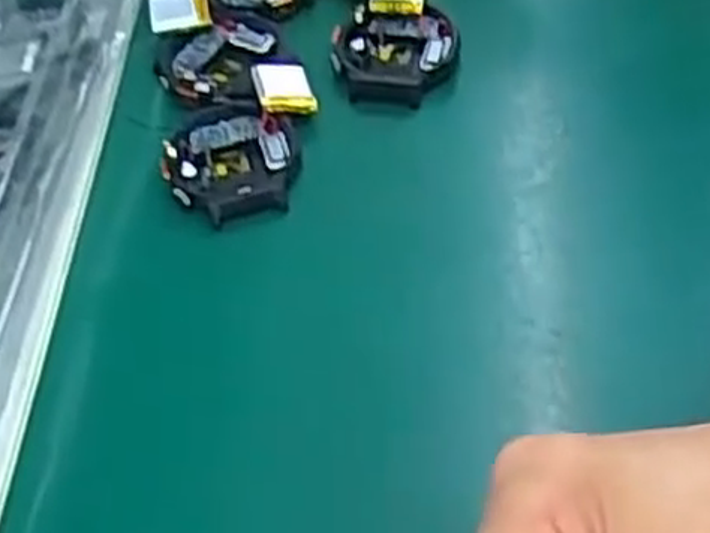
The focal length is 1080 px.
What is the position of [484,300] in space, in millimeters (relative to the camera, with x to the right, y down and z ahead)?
(45, 12, 372)

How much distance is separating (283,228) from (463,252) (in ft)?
0.21

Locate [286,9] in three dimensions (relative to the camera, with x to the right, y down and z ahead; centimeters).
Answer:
(-2.7, -10.5, 46.4)

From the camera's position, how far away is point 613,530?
0.20 metres

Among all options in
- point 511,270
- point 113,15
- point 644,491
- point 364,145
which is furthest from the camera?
point 113,15

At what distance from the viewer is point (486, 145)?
16.41 inches

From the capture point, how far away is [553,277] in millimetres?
368

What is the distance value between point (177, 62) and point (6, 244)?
4.13 inches

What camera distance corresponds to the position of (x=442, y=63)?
0.43 metres

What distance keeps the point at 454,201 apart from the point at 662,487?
20.4cm

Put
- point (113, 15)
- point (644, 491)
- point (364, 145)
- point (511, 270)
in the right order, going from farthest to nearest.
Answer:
point (113, 15)
point (364, 145)
point (511, 270)
point (644, 491)

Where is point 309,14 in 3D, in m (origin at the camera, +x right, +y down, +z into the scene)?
(-0.018, -0.103, 0.460)

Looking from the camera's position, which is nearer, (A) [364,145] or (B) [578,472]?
(B) [578,472]

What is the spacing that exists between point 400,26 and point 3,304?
18.7cm

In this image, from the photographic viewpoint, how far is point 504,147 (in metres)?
0.41

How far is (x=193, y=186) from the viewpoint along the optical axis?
0.41m

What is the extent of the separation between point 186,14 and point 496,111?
5.17 inches

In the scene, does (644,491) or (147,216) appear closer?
(644,491)

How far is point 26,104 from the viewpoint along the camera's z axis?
1.405ft

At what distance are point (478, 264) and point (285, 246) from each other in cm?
7.0

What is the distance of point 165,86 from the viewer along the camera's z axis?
44.6cm

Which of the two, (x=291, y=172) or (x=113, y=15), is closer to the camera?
(x=291, y=172)

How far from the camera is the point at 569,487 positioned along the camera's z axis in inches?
8.35
